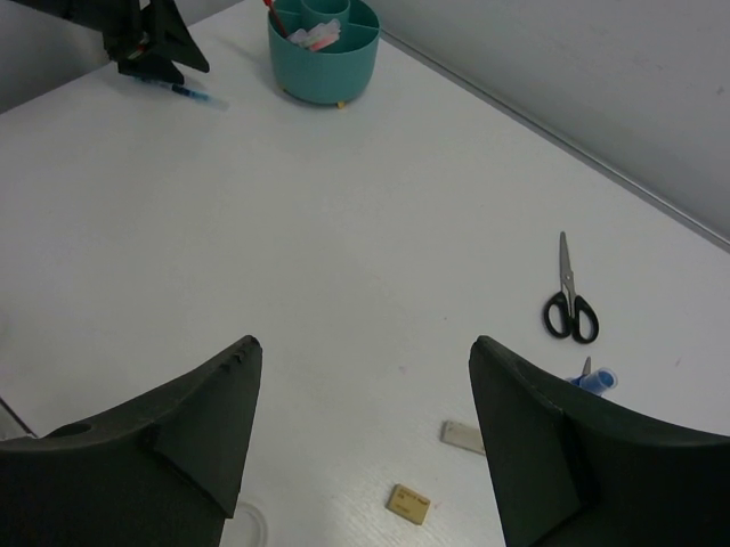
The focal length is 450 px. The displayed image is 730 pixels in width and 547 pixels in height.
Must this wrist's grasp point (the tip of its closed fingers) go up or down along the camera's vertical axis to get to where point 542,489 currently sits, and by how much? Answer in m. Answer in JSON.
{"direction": "down", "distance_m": 0.019}

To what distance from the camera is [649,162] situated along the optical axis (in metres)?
0.67

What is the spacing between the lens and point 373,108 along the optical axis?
65.1 cm

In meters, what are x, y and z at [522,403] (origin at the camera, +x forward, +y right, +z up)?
(0.098, 0.033, -0.028)

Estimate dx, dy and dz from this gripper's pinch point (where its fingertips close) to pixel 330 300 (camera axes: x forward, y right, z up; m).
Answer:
(0.340, -0.042, -0.002)

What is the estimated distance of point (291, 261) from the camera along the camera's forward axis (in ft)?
1.66

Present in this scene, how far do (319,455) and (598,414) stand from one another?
367mm

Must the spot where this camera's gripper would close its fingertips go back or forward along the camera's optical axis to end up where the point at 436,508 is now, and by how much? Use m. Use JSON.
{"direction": "forward", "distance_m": 0.251}

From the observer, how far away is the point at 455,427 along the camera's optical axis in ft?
1.42

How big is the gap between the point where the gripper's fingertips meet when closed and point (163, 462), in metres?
0.08

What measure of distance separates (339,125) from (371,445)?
1.391 ft

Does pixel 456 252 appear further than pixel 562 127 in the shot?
No

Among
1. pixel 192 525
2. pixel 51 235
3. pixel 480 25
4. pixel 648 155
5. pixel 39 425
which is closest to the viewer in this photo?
pixel 192 525

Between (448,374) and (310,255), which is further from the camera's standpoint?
(310,255)

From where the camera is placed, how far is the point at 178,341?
0.44 metres

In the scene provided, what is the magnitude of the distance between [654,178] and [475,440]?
20.42 inches

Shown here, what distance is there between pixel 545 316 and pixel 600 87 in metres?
0.38

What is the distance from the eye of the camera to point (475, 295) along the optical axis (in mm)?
518

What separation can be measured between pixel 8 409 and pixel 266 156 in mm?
378

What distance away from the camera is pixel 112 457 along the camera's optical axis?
0.206 feet

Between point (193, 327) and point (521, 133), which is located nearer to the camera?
point (193, 327)

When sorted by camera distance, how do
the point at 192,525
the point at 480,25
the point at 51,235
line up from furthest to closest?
1. the point at 480,25
2. the point at 51,235
3. the point at 192,525

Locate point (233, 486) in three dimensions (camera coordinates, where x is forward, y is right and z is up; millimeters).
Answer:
(117, -36, -55)

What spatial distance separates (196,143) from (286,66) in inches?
6.08

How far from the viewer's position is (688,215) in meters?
0.66

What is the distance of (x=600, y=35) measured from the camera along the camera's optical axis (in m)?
0.61

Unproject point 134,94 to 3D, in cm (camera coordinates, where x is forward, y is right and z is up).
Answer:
(60.0, -32.0, 24.7)
